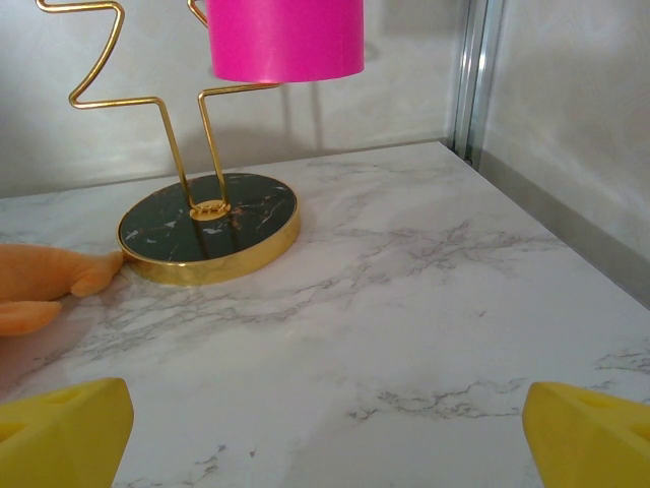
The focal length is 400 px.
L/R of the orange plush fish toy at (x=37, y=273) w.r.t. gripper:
left
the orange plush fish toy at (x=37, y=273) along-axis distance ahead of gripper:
16.5 centimeters
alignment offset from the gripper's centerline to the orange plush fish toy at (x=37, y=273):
19.8 centimeters left / 5.7 centimeters down
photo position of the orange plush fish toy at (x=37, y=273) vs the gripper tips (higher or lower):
higher
